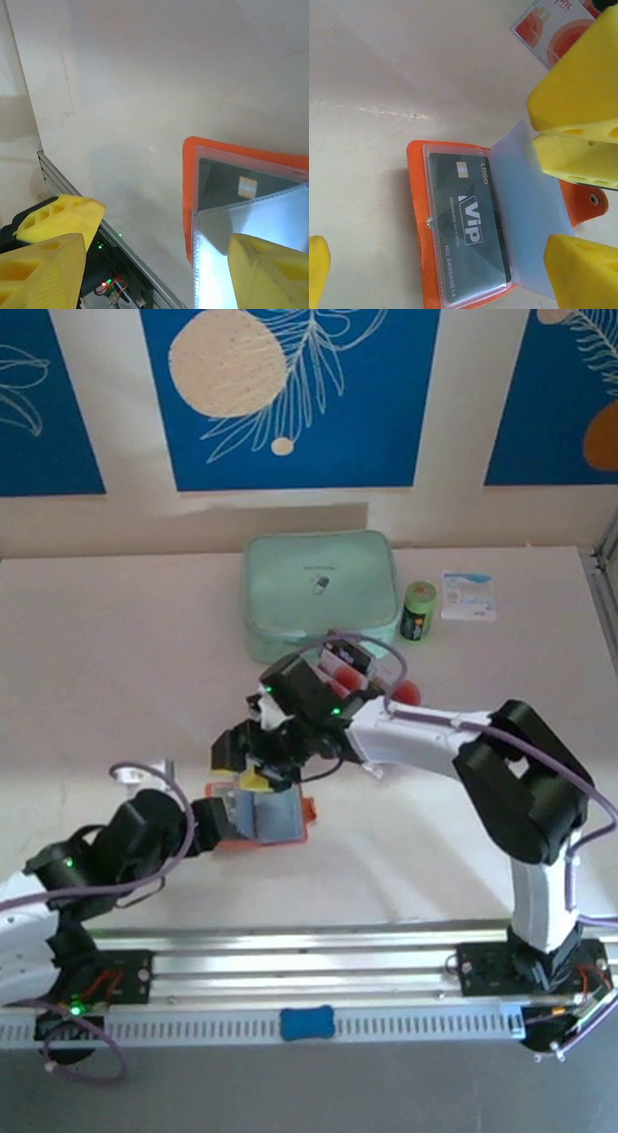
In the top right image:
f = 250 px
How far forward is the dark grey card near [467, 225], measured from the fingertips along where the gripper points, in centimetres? 4.8 cm.
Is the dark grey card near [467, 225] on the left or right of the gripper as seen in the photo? Right.
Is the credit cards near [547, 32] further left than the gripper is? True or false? False.
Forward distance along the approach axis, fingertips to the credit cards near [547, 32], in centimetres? 21.3 cm.
